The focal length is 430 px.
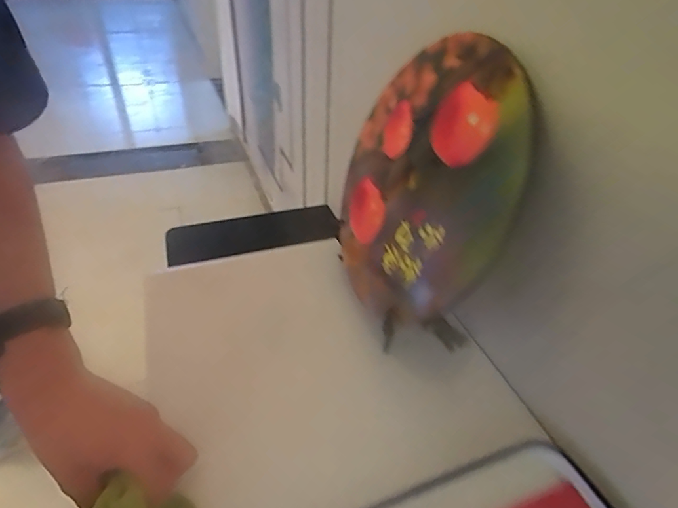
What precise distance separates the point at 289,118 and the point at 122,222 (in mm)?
875

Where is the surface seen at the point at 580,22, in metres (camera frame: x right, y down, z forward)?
(0.145, -0.139, 0.262)

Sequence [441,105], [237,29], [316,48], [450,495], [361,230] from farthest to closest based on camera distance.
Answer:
[237,29]
[316,48]
[361,230]
[441,105]
[450,495]

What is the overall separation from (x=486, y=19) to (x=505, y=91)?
11.4cm

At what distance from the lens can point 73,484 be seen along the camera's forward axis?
0.958 ft

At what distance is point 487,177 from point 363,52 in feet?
1.378

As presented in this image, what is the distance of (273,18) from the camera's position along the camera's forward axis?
1078mm

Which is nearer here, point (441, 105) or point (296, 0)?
point (441, 105)

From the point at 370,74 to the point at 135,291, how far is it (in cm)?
125.0

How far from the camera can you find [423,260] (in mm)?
408

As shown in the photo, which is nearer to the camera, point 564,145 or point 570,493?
point 564,145

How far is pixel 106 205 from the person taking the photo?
5.361 ft

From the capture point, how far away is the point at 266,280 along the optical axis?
58.5cm

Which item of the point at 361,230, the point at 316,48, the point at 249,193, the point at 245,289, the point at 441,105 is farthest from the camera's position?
the point at 249,193

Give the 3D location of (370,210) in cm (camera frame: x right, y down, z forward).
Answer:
(3.7, -5.1, 50.5)

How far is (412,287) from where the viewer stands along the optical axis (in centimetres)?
41.9

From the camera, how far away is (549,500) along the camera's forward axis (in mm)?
352

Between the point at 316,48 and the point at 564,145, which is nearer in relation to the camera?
the point at 564,145

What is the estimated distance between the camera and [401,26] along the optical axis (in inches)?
22.92

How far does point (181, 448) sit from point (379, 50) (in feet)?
1.914

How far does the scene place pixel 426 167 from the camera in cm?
42.3

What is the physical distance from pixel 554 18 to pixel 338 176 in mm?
593

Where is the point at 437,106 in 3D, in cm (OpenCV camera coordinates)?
(9.4, -14.1, 41.5)
